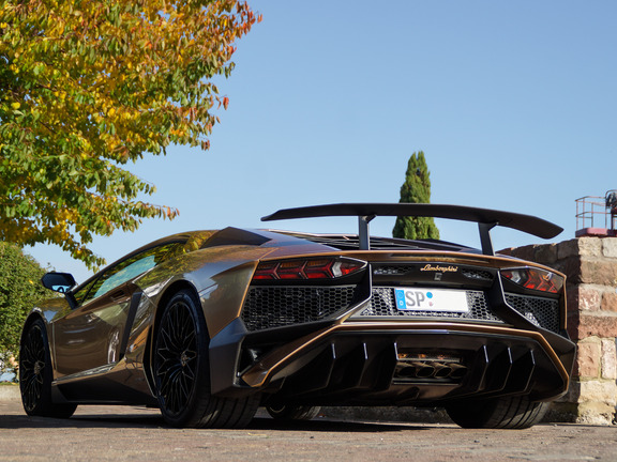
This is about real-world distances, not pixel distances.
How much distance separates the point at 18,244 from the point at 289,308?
10.6 m

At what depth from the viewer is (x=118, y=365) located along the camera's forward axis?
5.66m

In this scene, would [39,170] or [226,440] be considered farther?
[39,170]

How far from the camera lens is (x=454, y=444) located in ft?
13.4

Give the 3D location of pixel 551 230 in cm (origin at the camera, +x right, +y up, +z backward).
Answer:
(144, 0, -536)

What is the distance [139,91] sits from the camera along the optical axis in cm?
1209

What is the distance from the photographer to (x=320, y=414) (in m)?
8.43

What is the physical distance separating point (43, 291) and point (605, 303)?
11.0m

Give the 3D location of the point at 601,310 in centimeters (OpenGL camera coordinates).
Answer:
(237, -64, -728)

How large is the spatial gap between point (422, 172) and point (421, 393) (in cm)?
3855

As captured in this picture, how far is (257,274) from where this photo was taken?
4.60 m

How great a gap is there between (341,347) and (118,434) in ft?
3.88

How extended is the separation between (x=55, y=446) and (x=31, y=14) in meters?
7.98

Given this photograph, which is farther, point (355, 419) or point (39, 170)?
point (39, 170)

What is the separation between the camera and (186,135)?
1279 cm

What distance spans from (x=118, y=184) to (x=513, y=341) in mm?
7954

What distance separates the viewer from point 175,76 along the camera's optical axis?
1201 centimetres

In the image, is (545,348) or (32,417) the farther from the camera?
(32,417)

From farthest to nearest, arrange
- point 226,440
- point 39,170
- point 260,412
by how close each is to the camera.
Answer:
point 39,170
point 260,412
point 226,440

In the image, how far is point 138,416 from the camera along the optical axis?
25.3ft

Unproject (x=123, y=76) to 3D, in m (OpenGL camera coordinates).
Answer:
(-2.41, 2.02, -11.82)

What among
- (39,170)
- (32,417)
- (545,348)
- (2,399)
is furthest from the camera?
(2,399)

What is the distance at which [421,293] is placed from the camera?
15.5 feet
